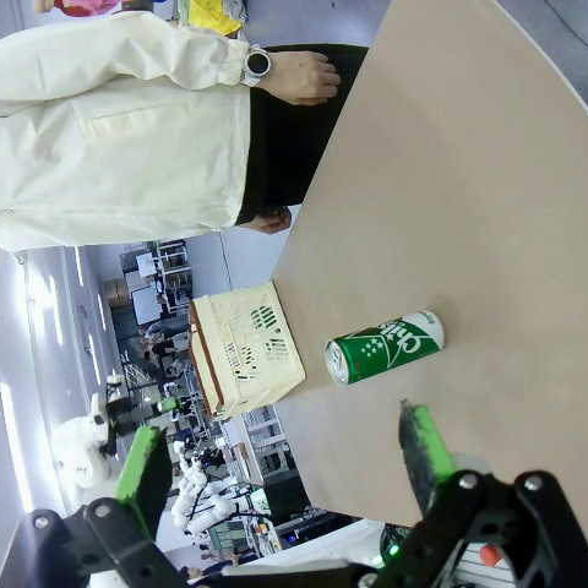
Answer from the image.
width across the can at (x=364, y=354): 4.8 centimeters.
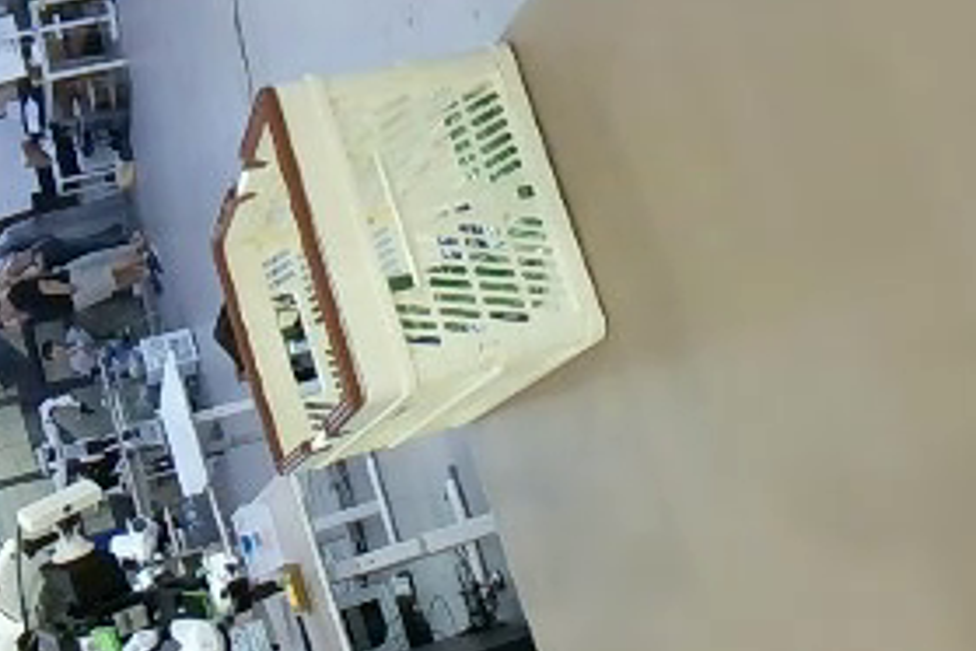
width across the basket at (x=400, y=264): 28.4 centimeters.
